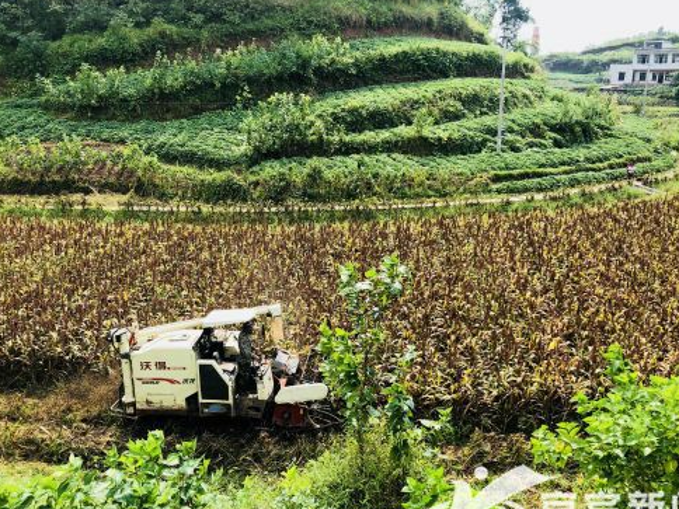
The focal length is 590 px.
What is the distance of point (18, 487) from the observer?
18.1ft

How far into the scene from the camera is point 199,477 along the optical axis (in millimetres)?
5708

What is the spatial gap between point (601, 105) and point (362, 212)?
20798 millimetres

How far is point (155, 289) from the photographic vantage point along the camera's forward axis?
12.2 m

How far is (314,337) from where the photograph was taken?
10519 mm

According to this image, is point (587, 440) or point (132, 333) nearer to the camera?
point (587, 440)

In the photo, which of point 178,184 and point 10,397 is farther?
point 178,184

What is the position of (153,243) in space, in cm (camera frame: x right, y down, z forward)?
(-483, -29, 1538)

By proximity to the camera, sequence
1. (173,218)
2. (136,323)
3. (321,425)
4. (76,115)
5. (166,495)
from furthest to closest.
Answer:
(76,115)
(173,218)
(136,323)
(321,425)
(166,495)

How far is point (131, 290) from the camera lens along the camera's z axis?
1206 centimetres

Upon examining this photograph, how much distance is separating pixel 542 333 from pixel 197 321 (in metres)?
5.86

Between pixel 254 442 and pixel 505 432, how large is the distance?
3705 millimetres

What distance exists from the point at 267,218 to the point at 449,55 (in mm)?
23153

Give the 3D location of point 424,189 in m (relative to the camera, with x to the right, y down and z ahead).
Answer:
(3.31, -2.51, 22.98)

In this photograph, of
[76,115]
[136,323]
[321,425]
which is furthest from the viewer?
[76,115]

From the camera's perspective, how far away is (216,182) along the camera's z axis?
22.3m

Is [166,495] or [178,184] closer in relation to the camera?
[166,495]

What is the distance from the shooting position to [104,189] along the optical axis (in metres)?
22.7

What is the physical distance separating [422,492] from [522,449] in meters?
3.24

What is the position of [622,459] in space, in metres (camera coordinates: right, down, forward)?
(2.59, 1.87, 5.27)

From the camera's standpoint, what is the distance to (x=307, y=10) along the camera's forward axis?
39039 mm

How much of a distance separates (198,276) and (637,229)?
11725 millimetres

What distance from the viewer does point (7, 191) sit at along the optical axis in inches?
899
